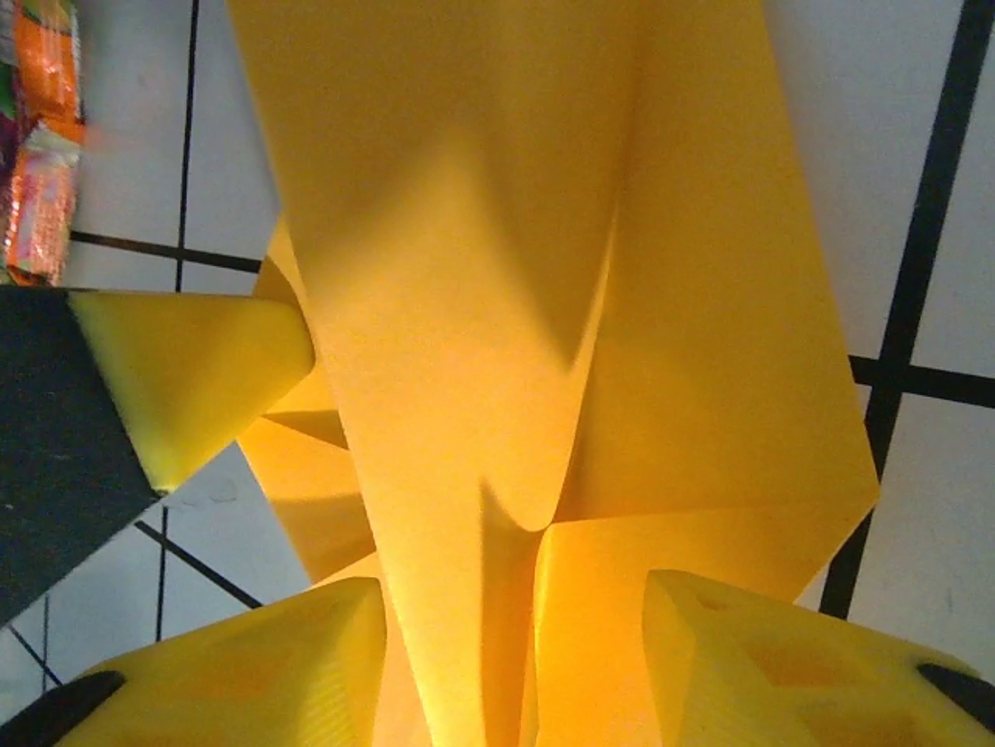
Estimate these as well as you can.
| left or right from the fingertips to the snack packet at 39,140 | left |
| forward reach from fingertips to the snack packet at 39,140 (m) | 0.160 |
